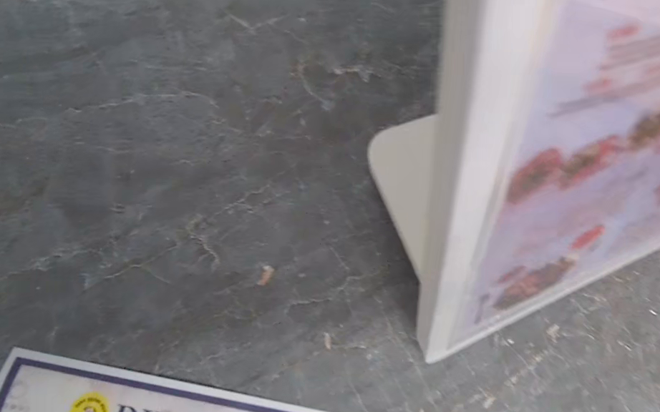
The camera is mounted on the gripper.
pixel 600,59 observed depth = 8 centimetres
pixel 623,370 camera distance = 21 centimetres
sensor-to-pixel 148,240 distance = 24 centimetres
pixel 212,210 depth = 24 centimetres
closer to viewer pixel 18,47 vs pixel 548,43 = pixel 548,43
